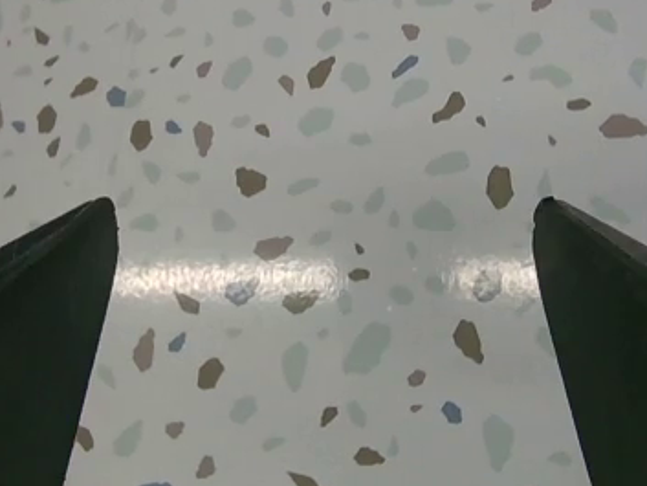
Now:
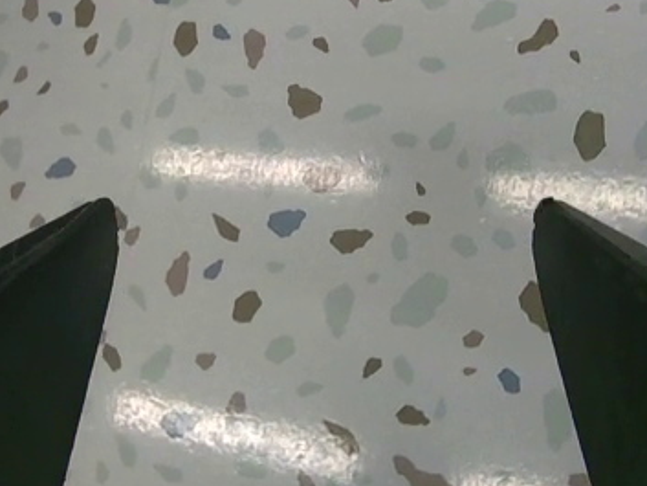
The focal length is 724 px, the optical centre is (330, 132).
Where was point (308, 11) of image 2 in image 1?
[249, 102]
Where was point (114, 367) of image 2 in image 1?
[87, 448]
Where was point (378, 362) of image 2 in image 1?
[334, 410]
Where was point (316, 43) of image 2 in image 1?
[258, 129]
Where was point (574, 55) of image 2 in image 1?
[480, 120]
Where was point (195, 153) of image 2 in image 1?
[154, 236]
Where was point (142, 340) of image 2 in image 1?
[113, 417]
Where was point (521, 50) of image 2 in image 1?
[435, 120]
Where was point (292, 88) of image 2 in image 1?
[239, 171]
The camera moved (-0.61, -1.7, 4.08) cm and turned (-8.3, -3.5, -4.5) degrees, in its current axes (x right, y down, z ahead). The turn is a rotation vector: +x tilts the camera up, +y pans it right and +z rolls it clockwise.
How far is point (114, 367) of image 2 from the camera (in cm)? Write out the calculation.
Same point in image 1: (87, 448)
Lens distortion: small
With the camera's turn undone = (87, 448) rotated by (8.3, 3.5, 4.5) degrees = (127, 309)
Shift in y = 309 - 367 = -58 px
Pixels from centre = 309 - 132 = 177 px
Depth = (focal length * move down - pixels from centre * move ahead) / shift = (724 * (-1.7) - 177 * 4.08) / (-58) = (-1230.8 - 722.16) / (-58) = -1952.96 / (-58) = 33.7 cm
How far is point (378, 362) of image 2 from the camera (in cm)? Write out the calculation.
Same point in image 1: (334, 410)
Lens distortion: small
With the camera's turn undone = (334, 410) rotated by (8.3, 3.5, 4.5) degrees = (360, 297)
Shift in y = 297 - 362 = -65 px
Pixels from centre = 297 - 132 = 165 px
Depth = (focal length * move down - pixels from centre * move ahead) / shift = (724 * (-1.7) - 165 * 4.08) / (-65) = (-1230.8 - 673.2) / (-65) = -1904 / (-65) = 29.3 cm
